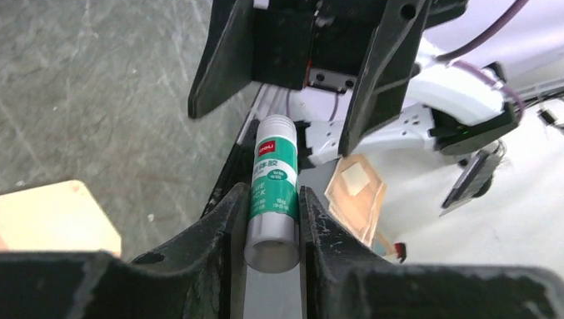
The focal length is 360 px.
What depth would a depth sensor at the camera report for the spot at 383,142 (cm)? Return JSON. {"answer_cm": 55.3}
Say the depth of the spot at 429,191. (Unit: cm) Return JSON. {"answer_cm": 140.2}
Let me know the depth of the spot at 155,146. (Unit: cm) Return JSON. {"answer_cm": 53.8}
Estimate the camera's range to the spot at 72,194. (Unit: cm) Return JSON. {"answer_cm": 42.4}
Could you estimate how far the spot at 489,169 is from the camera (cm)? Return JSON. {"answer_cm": 89.5}
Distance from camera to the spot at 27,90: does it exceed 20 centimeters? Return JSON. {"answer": true}
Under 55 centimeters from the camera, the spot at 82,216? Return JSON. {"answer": true}
